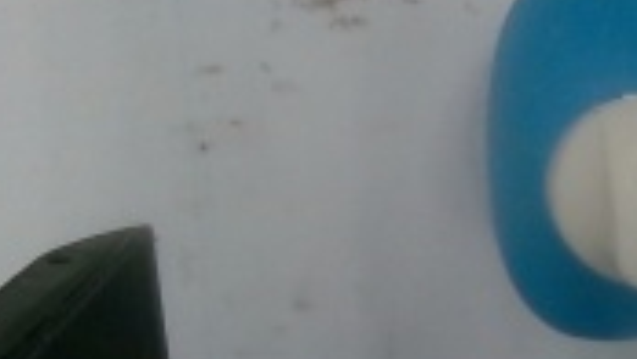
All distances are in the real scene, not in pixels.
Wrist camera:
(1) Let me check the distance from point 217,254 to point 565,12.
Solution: About 20.5 cm, straight-line.
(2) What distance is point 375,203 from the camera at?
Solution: Estimated at 32.0 cm.
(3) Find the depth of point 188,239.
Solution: About 33.2 cm.
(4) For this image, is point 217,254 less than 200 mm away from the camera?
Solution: Nope
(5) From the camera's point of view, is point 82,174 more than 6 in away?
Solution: Yep
